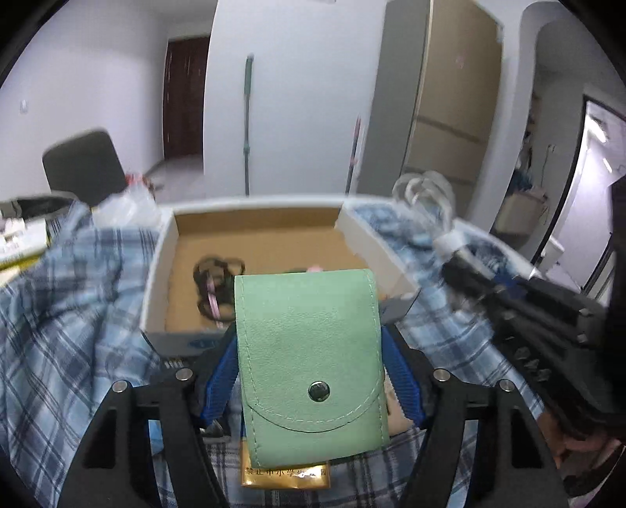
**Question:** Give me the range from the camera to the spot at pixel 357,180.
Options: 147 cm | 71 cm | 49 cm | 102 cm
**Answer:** 147 cm

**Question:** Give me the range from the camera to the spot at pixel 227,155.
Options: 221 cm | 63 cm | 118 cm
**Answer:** 118 cm

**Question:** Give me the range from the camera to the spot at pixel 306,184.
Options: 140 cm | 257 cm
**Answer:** 140 cm

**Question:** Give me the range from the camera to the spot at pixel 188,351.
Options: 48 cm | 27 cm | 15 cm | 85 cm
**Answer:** 15 cm

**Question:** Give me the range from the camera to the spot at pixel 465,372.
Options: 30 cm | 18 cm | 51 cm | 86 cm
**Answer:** 18 cm

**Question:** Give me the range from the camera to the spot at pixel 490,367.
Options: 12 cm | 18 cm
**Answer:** 18 cm

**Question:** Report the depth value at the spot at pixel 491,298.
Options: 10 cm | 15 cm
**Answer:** 10 cm

